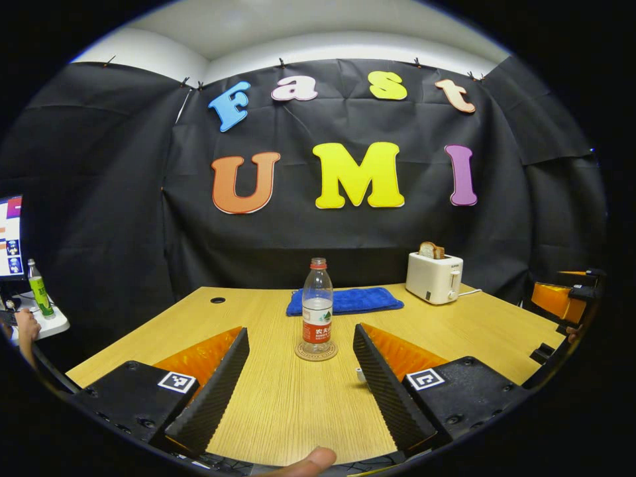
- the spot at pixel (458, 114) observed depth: 0.68 metres
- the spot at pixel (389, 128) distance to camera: 0.73 metres
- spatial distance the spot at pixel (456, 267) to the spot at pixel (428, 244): 0.15 metres
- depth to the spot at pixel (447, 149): 0.67 metres
